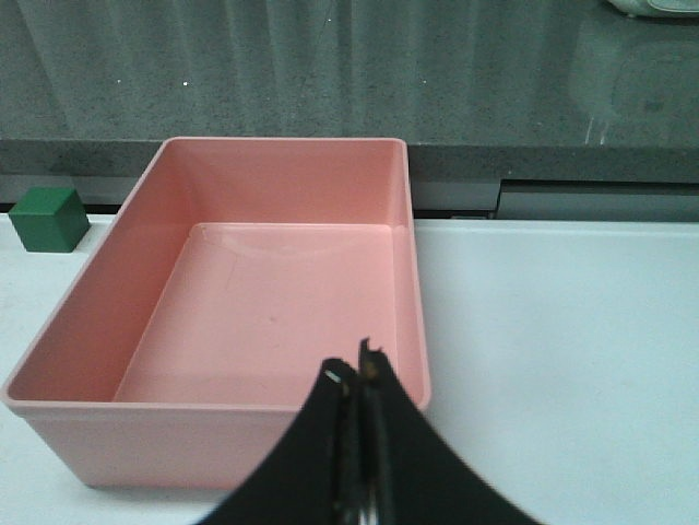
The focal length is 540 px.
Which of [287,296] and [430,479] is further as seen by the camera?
[287,296]

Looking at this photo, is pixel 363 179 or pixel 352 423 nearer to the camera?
pixel 352 423

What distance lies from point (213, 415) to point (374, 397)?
0.744ft

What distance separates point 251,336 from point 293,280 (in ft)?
0.257

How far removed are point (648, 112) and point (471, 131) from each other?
0.204 meters

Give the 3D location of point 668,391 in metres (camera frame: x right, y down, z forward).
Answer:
(0.251, 0.110, 0.422)

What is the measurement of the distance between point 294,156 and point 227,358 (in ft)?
0.697

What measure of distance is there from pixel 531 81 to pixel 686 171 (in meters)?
0.210

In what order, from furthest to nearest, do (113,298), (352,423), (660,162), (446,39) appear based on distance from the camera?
(446,39) → (660,162) → (113,298) → (352,423)

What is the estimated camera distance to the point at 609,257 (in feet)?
1.799

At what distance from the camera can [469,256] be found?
21.74 inches

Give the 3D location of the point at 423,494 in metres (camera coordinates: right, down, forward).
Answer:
(0.009, 0.030, 0.067)

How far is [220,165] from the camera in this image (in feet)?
1.815

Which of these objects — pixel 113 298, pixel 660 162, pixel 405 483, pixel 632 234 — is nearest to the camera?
pixel 405 483

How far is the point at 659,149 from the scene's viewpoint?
1.753 ft

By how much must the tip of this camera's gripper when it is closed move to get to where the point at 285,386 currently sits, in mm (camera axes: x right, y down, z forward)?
(-51, 76, 309)

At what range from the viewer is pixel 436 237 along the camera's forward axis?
57.7cm

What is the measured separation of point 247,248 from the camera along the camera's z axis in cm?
56.1

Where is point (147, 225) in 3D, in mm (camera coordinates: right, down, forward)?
(-177, -21, 483)

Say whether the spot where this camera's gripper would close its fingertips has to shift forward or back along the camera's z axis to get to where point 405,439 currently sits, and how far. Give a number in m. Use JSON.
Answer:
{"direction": "back", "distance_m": 0.036}

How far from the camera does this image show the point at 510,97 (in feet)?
2.067

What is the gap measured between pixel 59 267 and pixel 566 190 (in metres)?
0.535

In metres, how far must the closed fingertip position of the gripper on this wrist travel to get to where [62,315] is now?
0.306

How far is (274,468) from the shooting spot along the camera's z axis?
7.4cm

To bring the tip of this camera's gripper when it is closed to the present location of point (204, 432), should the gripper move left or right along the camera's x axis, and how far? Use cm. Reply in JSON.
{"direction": "left", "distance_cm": 8.4}

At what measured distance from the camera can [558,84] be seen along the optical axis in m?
0.660

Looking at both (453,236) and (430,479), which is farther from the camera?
(453,236)
